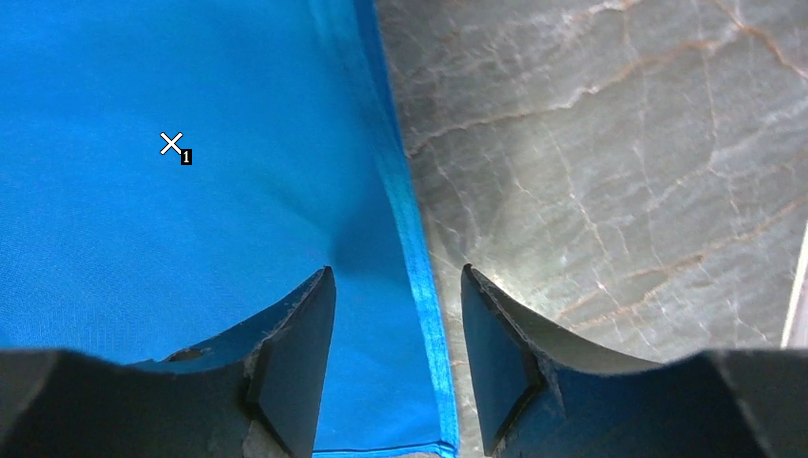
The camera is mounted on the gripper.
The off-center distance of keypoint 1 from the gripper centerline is 72mm left.
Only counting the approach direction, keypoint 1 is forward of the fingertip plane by 22mm.
